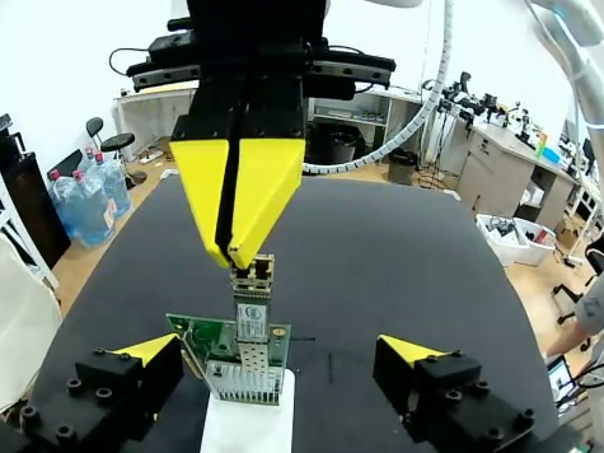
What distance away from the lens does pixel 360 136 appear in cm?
248.5

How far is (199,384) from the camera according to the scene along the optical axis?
21.9 centimetres

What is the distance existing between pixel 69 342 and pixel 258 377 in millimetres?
265

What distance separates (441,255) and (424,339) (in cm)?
17.4

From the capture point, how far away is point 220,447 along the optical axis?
0.166 meters

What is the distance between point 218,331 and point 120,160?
192.2cm

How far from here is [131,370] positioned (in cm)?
6.1

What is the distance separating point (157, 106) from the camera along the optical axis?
2612 millimetres

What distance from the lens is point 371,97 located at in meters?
2.398

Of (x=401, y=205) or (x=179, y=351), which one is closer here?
(x=179, y=351)

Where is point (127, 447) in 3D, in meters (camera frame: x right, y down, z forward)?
(-0.160, 0.209, 0.146)

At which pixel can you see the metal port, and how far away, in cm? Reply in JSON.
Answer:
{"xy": [246, 377], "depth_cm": 16.2}

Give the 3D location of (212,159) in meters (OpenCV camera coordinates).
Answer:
(-0.029, -0.022, 0.084)

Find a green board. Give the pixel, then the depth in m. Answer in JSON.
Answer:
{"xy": [219, 339], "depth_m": 0.135}

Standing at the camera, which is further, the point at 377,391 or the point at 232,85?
the point at 377,391

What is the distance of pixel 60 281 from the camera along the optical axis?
3.573ft

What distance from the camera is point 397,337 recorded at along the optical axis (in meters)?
0.283

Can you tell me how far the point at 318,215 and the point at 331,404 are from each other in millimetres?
308

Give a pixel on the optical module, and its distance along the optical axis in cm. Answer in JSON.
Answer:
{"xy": [253, 283], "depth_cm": 10.8}

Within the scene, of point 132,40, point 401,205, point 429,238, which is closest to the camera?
point 429,238
